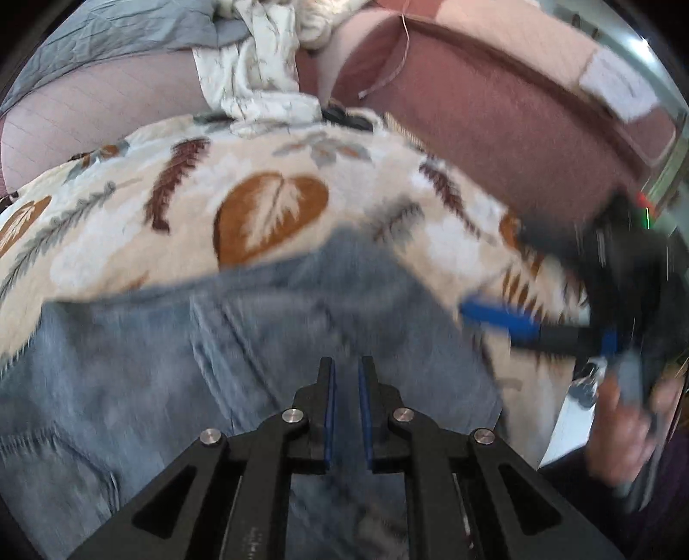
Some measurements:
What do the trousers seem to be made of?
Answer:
Denim fabric
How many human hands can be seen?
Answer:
One hand
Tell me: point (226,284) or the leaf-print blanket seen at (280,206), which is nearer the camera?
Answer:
point (226,284)
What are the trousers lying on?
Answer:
The trousers are lying on a cream blanket with a leaf pattern.
